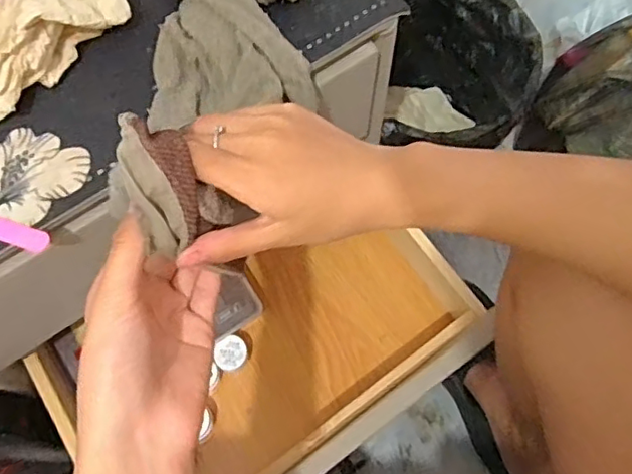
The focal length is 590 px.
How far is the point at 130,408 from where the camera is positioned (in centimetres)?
27.4

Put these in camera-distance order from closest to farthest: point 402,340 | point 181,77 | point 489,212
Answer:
point 489,212 → point 181,77 → point 402,340

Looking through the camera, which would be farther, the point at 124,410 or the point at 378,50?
the point at 378,50

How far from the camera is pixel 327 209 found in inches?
12.40

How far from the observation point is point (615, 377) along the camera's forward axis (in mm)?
376

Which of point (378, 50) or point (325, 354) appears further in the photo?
point (325, 354)

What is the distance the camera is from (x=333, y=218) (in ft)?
1.041

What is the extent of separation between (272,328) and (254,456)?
0.125m

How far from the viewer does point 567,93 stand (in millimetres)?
717

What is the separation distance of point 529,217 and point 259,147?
14.7 centimetres

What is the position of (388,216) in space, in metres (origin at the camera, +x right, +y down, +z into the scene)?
(0.039, -0.012, 0.322)

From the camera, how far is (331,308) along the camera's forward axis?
0.656 m

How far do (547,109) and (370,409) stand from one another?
0.441m

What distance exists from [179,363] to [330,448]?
0.851ft

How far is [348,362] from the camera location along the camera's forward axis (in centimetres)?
63.8

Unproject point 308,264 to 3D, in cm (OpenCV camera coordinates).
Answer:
(-0.8, 2.9, 66.6)

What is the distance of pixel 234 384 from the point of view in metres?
0.636

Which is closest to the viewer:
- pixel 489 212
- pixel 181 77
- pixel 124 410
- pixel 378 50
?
pixel 124 410

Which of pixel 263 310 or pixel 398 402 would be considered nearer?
pixel 398 402

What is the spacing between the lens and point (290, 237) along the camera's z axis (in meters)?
0.316

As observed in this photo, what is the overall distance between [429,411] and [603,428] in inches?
15.45

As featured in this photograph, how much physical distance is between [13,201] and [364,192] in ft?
0.802

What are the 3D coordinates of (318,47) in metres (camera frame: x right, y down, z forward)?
(0.001, -0.144, 0.438)
